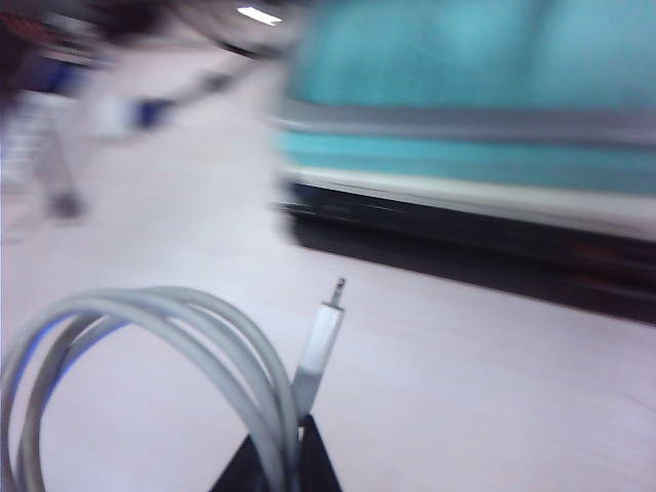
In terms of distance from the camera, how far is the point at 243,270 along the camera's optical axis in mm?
432

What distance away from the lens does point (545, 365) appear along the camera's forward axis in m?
0.311

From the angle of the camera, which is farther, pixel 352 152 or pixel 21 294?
pixel 21 294

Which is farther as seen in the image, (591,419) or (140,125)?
(140,125)

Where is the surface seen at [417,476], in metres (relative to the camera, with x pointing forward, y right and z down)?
(0.314, 0.056, 0.155)

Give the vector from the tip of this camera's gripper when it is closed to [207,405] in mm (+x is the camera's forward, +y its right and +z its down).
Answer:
(296, -97, 98)

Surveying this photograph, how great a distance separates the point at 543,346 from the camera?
31.6 cm

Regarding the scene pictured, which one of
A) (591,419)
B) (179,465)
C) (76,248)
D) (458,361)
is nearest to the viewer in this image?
(591,419)

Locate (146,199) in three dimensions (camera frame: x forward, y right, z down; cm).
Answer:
(51.5, -20.7, -5.0)

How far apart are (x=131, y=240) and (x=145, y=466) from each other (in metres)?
0.227

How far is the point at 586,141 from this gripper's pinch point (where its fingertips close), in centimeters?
23.4

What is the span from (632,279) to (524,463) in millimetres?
132

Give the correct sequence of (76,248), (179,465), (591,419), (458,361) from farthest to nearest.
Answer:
(76,248), (179,465), (458,361), (591,419)

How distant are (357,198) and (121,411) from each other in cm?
28.7

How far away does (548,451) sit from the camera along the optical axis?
293 mm

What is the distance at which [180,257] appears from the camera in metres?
0.465

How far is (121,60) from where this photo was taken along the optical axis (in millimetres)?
636

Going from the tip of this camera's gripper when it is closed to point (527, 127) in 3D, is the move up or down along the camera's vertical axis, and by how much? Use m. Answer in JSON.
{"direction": "up", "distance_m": 0.104}

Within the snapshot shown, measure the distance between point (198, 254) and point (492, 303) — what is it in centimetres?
27.8

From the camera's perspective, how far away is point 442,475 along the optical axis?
0.309m

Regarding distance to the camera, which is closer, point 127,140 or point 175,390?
point 175,390

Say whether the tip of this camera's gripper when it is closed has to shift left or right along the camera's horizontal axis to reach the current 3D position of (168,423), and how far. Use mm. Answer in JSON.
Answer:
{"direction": "left", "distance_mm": 132}

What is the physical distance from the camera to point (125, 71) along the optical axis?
624 millimetres

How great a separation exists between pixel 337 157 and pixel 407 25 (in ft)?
0.351

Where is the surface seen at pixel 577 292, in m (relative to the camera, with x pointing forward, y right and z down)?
(0.304, 0.158, 0.031)

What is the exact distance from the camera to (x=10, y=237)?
0.581 m

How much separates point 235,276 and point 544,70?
0.297m
